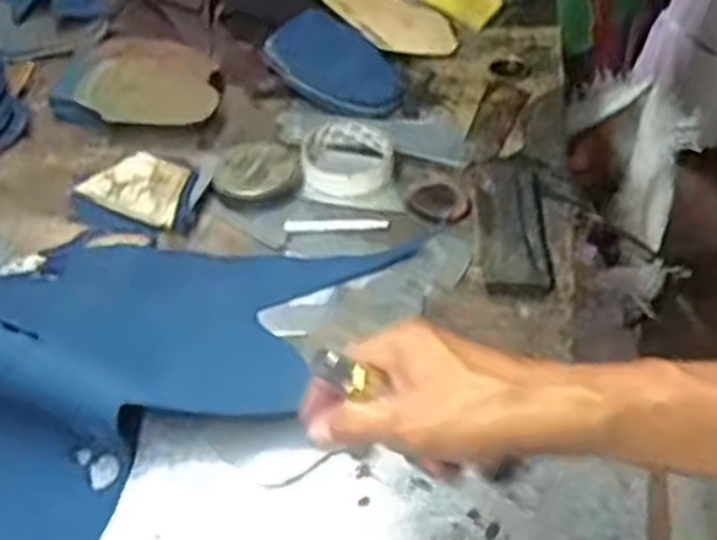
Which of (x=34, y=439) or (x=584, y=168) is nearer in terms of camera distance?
(x=34, y=439)

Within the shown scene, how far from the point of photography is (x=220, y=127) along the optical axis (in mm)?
927

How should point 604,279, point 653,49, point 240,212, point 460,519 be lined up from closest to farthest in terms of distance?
point 460,519
point 240,212
point 604,279
point 653,49

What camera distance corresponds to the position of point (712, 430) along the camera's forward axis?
0.406 m

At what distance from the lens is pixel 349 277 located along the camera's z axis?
756mm

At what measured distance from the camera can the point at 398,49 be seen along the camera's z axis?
1.005 metres

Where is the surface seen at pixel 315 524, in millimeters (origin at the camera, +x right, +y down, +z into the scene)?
(-27, 159, 574)

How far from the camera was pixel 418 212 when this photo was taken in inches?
31.51

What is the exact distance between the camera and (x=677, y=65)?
2.097 meters

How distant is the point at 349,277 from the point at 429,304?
0.073m

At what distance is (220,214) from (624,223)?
0.568 meters

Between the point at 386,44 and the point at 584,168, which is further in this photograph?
the point at 584,168

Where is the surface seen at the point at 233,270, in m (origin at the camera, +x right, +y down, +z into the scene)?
(-0.105, 0.000, 0.770)

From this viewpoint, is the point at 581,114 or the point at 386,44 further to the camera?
the point at 581,114

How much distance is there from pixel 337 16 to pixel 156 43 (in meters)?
0.199

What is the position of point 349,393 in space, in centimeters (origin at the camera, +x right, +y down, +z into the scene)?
(-0.4, 6.3, 46.6)

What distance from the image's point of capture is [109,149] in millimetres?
897

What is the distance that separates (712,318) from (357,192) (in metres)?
1.356

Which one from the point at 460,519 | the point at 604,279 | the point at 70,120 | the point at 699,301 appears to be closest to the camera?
the point at 460,519

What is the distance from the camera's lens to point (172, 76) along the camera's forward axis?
94.1 centimetres

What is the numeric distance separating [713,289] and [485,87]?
45.98 inches

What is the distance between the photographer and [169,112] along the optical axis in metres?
0.899

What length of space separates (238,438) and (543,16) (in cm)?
66.4
